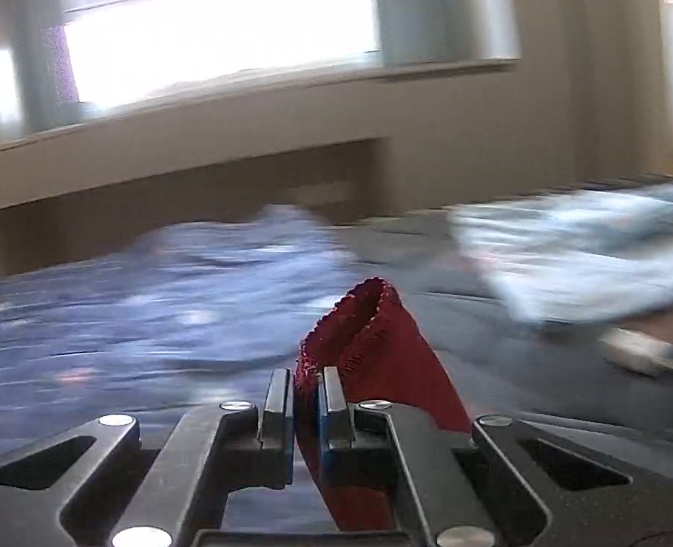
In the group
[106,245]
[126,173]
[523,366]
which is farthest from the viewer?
[106,245]

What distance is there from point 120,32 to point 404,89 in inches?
46.56

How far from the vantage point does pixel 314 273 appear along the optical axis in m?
0.825

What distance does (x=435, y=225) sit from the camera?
1112 mm

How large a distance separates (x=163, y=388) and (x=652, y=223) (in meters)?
0.780

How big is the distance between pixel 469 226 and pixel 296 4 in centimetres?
146.0

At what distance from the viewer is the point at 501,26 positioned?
1.630 metres

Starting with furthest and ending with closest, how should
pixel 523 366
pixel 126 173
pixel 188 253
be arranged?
1. pixel 126 173
2. pixel 188 253
3. pixel 523 366

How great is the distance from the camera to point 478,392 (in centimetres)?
56.0

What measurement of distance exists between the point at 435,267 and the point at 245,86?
0.971m

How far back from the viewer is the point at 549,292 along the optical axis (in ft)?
2.320

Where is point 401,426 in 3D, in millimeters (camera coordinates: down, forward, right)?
(26, 92, 11)

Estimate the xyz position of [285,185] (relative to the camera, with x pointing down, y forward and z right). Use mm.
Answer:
(-292, 1812, -169)

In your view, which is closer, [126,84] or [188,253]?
[188,253]

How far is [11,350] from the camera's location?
757 mm

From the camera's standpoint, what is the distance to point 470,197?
177.7 centimetres

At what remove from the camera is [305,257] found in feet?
2.951

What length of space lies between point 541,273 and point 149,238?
0.792 metres

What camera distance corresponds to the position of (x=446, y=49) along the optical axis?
2.047 metres

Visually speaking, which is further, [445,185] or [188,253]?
[445,185]

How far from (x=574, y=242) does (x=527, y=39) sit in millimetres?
1087

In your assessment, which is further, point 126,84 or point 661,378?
point 126,84

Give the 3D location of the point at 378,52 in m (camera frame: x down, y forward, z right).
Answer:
(-0.847, 2.008, 0.168)
